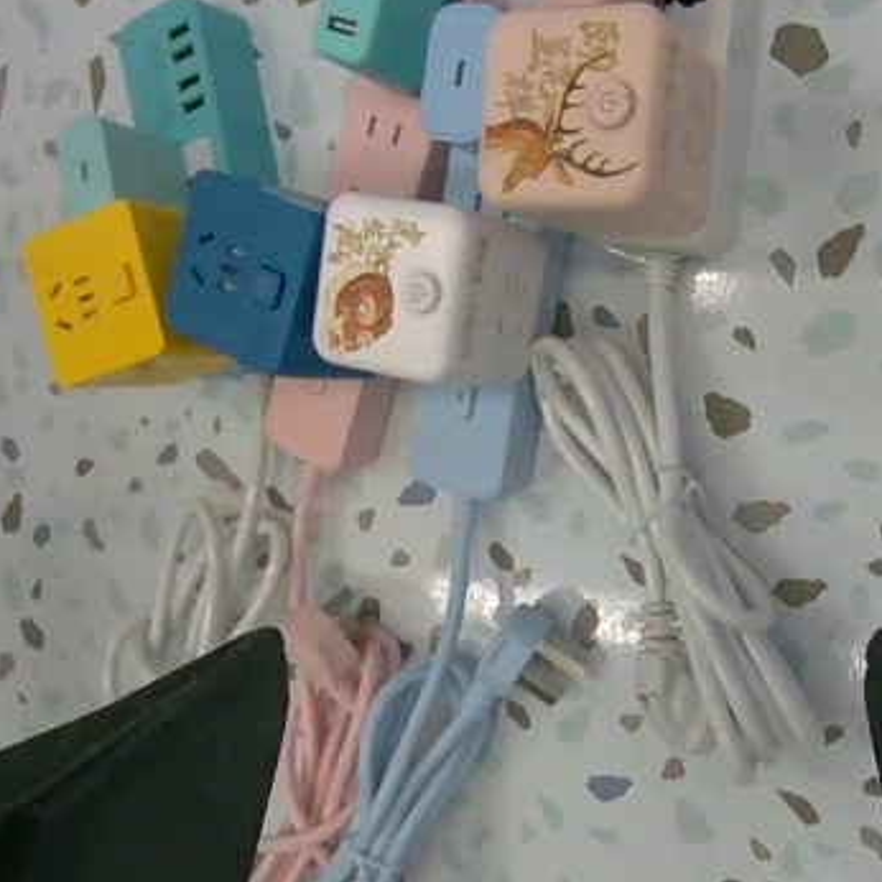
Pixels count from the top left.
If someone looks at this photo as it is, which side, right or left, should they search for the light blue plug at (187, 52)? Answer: Left
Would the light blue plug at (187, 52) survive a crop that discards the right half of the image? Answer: Yes
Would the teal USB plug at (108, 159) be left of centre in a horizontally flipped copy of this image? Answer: No
